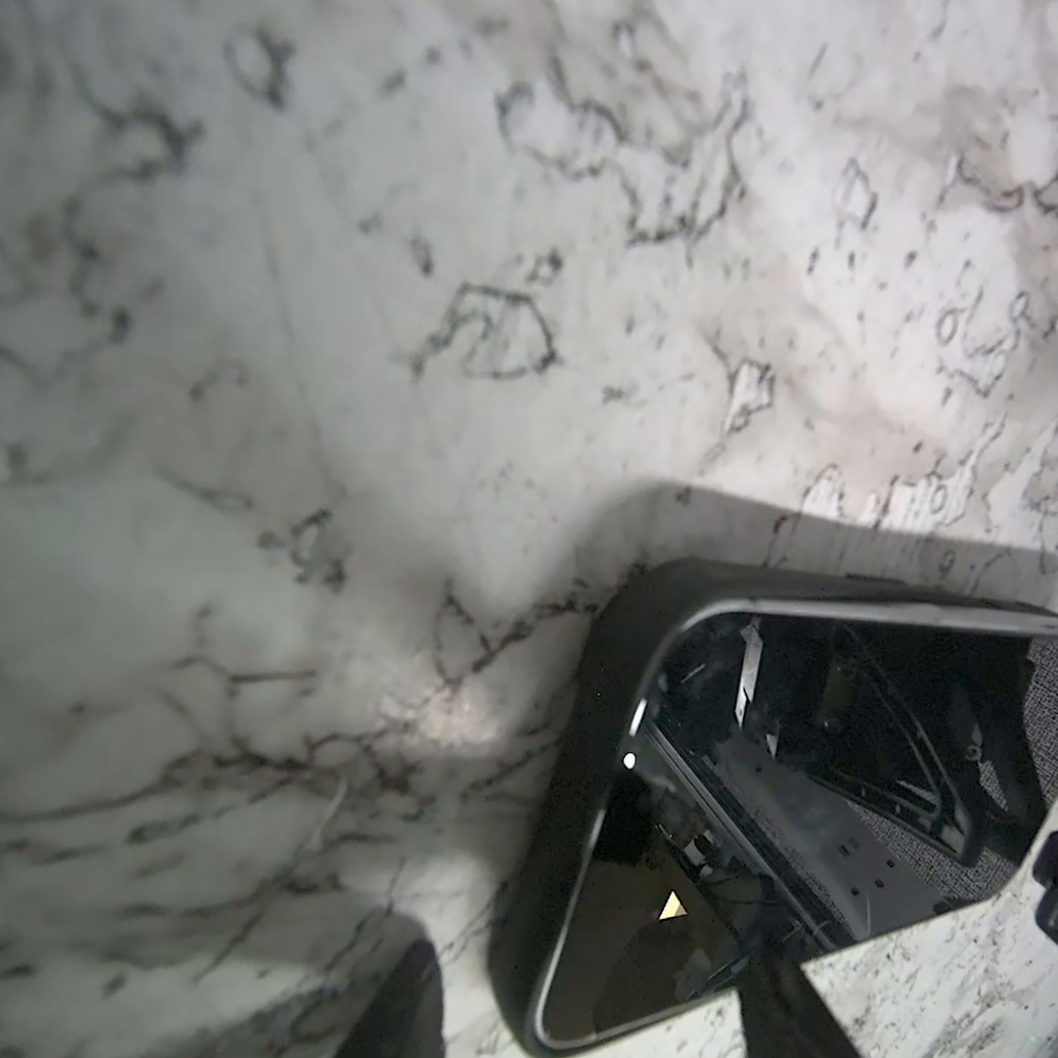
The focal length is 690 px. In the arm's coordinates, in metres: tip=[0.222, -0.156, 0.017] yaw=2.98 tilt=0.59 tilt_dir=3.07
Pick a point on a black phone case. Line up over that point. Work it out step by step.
Black phone case: at (565, 808)
Spot straight below the gripper: (569, 972)
Error right in the picture ≈ 0.004 m
Error up in the picture ≈ 0.022 m
Picture right, in the arm's axes = (cos(yaw), sin(yaw)) = (cos(2.98), sin(2.98)) = (-0.987, 0.161)
Picture up, in the arm's axes = (-sin(yaw), cos(yaw)) = (-0.161, -0.987)
Move = error right * picture right + error up * picture up = 0.004 * (-0.987, 0.161) + 0.022 * (-0.161, -0.987) = (-0.007, -0.021) m
New position = tip + move = (0.222, -0.156) + (-0.007, -0.021) = (0.215, -0.177) m
Distance to move = sqrt((-0.007)^2 + (-0.021)^2) = 0.022 m
Lined up before moving (within 0.02 m)? 0.022 >= 0.02, so no
